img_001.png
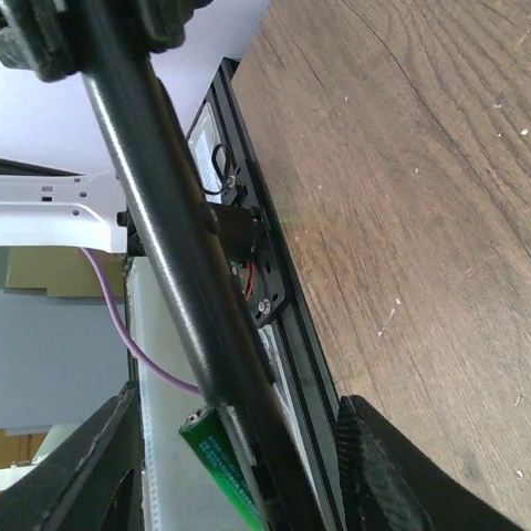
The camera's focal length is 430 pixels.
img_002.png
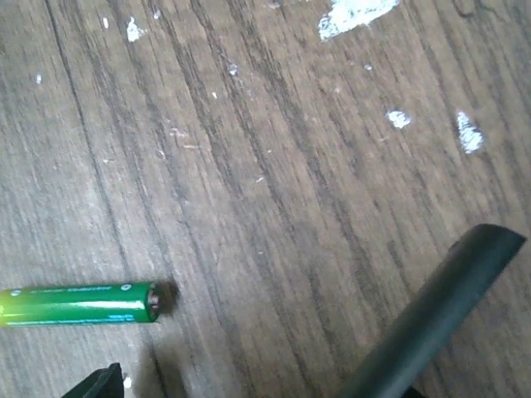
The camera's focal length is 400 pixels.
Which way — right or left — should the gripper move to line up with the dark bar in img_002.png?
Right
